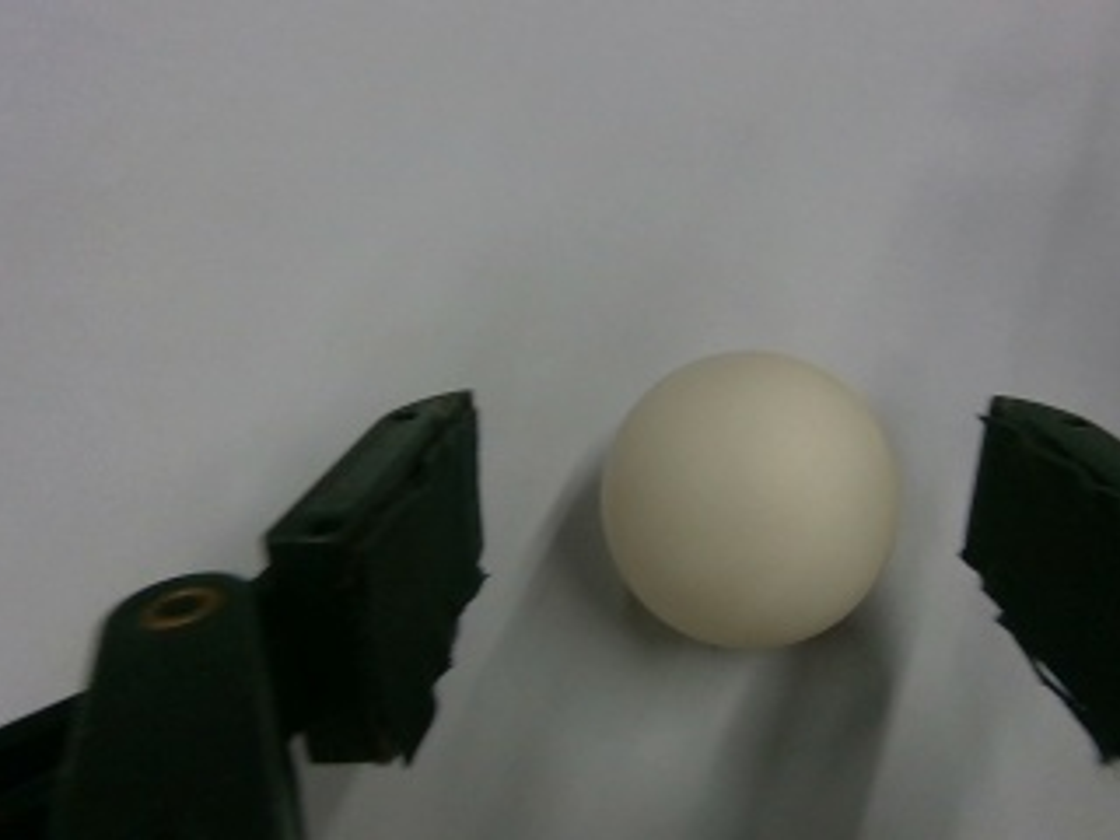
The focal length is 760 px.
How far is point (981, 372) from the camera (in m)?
0.14
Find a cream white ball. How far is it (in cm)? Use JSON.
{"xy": [747, 477], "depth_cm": 8.8}
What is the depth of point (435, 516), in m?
0.08
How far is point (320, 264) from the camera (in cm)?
14.7
